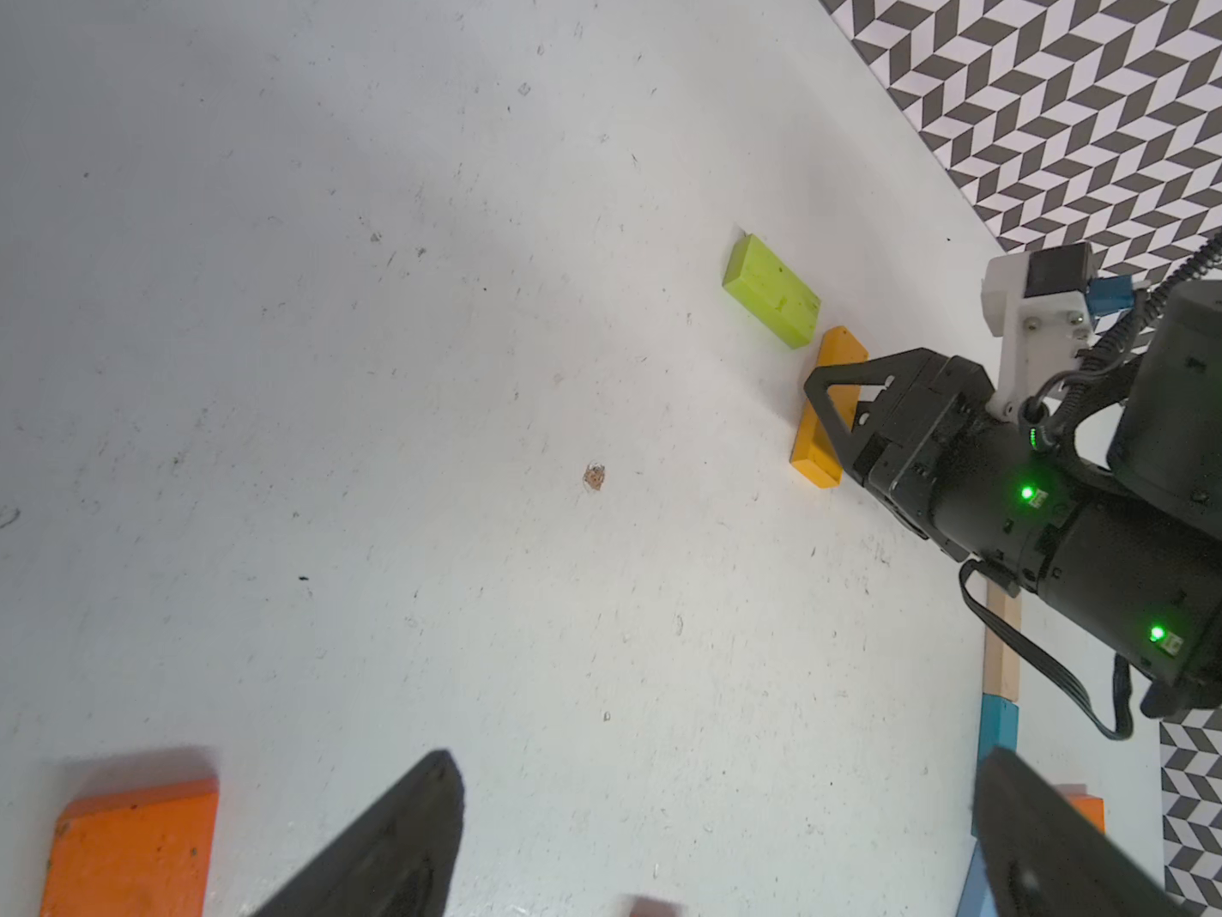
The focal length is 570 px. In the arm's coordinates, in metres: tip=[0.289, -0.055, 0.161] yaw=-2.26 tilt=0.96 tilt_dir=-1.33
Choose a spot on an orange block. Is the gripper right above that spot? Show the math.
Orange block: pixel (132, 840)
Where the gripper would land: (423, 671)
Gap right in the image ≈ -0.069 m
Gap up in the image ≈ -0.030 m
Image right, in the arm's axes = (cos(yaw), sin(yaw)) = (cos(-2.26), sin(-2.26)) = (-0.636, -0.772)
Image up, in the arm's axes = (-sin(yaw), cos(yaw)) = (0.772, -0.636)
Move = gap right * image right + gap up * image up = -0.069 * (-0.636, -0.772) + (-0.030) * (0.772, -0.636) = (0.021, 0.072) m
New position = tip + move = (0.289, -0.055) + (0.021, 0.072) = (0.310, 0.017) m
Distance to move = sqrt(0.021^2 + 0.072^2) = 0.075 m
Lined up (within 0.02 m)? 0.075 >= 0.02, so no
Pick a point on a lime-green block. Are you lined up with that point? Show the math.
Lime-green block: pixel (761, 282)
Where the gripper would land: (423, 671)
Gap right in the image ≈ 0.155 m
Gap up in the image ≈ 0.181 m
Image right, in the arm's axes = (cos(yaw), sin(yaw)) = (cos(-2.26), sin(-2.26)) = (-0.636, -0.772)
Image up, in the arm's axes = (-sin(yaw), cos(yaw)) = (0.772, -0.636)
Move = gap right * image right + gap up * image up = 0.155 * (-0.636, -0.772) + 0.181 * (0.772, -0.636) = (0.041, -0.235) m
New position = tip + move = (0.289, -0.055) + (0.041, -0.235) = (0.330, -0.290) m
Distance to move = sqrt(0.041^2 + (-0.235)^2) = 0.239 m
Lined up (within 0.02 m)? 0.239 >= 0.02, so no
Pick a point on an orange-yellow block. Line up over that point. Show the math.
Orange-yellow block: pixel (842, 346)
Where the gripper would land: (423, 671)
Gap right in the image ≈ 0.224 m
Gap up in the image ≈ 0.162 m
Image right, in the arm's axes = (cos(yaw), sin(yaw)) = (cos(-2.26), sin(-2.26)) = (-0.636, -0.772)
Image up, in the arm's axes = (-sin(yaw), cos(yaw)) = (0.772, -0.636)
Move = gap right * image right + gap up * image up = 0.224 * (-0.636, -0.772) + 0.162 * (0.772, -0.636) = (-0.017, -0.276) m
New position = tip + move = (0.289, -0.055) + (-0.017, -0.276) = (0.272, -0.331) m
Distance to move = sqrt((-0.017)^2 + (-0.276)^2) = 0.277 m
Lined up already (within 0.02 m)? 0.277 >= 0.02, so no
